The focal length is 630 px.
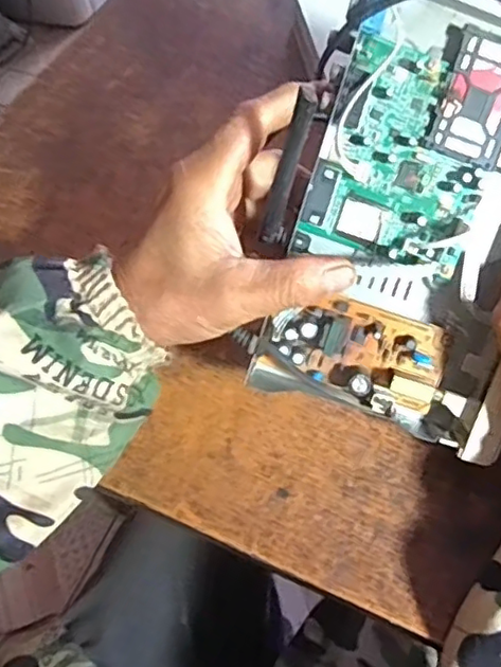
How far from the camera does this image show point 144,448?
0.382 metres

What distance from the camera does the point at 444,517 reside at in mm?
346

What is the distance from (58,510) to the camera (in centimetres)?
35.5

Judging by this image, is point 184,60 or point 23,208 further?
point 184,60

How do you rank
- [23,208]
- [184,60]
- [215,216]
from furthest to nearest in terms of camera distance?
[184,60]
[23,208]
[215,216]

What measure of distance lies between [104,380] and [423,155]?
0.199 metres

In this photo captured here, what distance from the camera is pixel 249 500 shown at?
0.361m

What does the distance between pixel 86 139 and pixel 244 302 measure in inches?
10.23

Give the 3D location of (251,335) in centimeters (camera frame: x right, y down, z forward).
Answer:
(0.3, 0.1, 33.3)

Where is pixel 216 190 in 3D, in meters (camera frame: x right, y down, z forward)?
(-0.014, -0.069, 0.311)

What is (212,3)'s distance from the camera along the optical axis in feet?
1.875

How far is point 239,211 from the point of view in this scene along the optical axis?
1.154 ft

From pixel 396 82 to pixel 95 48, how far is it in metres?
0.330

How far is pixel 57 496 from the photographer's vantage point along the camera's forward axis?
1.164 ft

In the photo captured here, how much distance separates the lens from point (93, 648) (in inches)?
22.35

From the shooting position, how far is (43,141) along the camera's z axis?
1.659ft

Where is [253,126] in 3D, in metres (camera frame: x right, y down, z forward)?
(0.004, -0.100, 0.309)

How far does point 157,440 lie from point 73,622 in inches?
12.19

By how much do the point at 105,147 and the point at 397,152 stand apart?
0.254 meters

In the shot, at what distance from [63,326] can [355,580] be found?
19.9 cm

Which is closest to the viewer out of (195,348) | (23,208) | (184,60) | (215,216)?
(215,216)

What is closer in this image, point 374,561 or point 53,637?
point 374,561

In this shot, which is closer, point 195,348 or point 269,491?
point 269,491
